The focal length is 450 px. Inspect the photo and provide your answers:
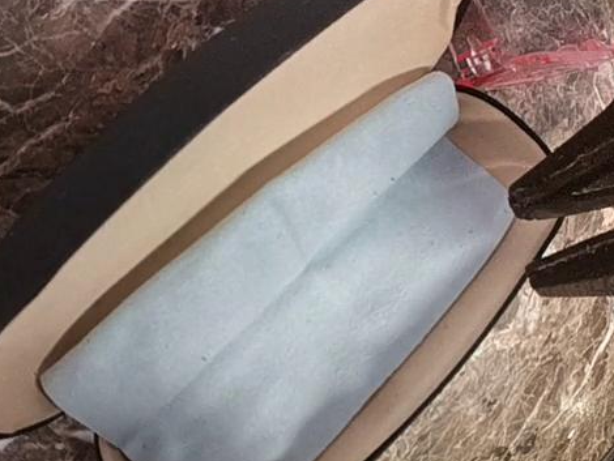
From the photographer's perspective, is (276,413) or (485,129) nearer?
(276,413)

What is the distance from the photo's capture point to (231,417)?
4.19 inches

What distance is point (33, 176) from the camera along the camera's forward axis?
0.106 m

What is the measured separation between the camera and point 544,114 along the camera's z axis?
0.171 meters

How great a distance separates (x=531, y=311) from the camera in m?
0.165

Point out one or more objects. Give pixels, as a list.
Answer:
- open black hard case (109, 157)

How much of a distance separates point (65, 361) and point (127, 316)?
0.68 inches

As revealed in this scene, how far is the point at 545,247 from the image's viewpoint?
0.399 ft

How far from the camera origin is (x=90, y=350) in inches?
3.43

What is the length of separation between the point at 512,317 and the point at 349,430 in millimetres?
88

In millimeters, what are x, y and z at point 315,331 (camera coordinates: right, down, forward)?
(2, 26, 116)

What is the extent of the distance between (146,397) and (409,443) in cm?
9.5

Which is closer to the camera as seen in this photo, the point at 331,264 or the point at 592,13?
the point at 331,264

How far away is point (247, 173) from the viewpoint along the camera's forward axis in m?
0.096

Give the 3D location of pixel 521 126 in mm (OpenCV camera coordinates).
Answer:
(69, -33, 130)

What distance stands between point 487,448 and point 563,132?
5.40 inches

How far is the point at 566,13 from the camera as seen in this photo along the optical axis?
183 mm

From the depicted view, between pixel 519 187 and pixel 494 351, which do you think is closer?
pixel 519 187
